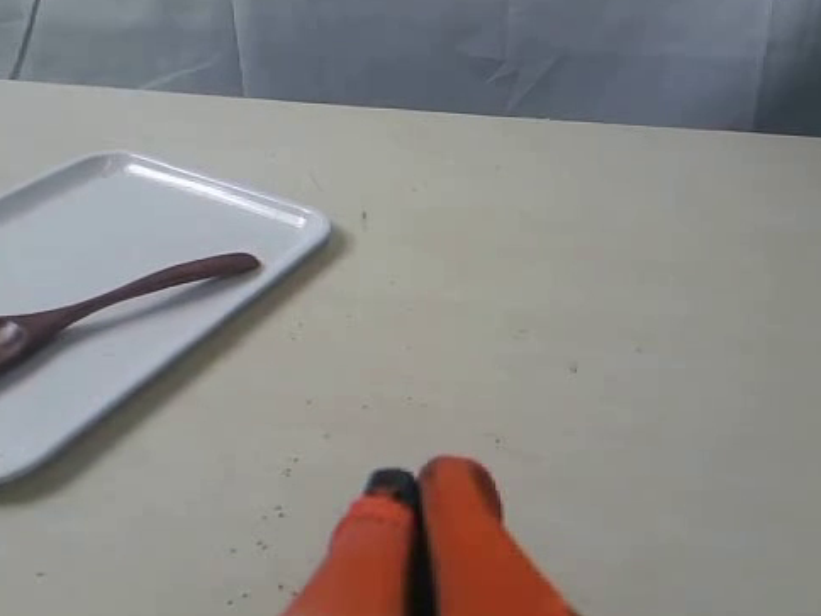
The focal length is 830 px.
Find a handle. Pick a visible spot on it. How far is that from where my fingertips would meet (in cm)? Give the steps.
Where the fingertips would meet: at (422, 541), depth ≈ 12.0 cm
Handle: at (231, 263), depth ≈ 46.2 cm
Forward = object depth − fingertip depth = 46.2 − 12.0 = 34.2 cm
Right of the fingertips ≈ -10.1 cm
Down from the fingertips ≈ -5.7 cm
Total distance = √(forward² + right² + down²) = √(34.2² + (-10.1)² + (-5.7)²) = 36.1 cm
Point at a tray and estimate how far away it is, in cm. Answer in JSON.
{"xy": [114, 218], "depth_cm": 51.0}
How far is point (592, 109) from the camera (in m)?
0.766
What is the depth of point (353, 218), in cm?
52.5
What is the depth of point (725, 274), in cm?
48.2
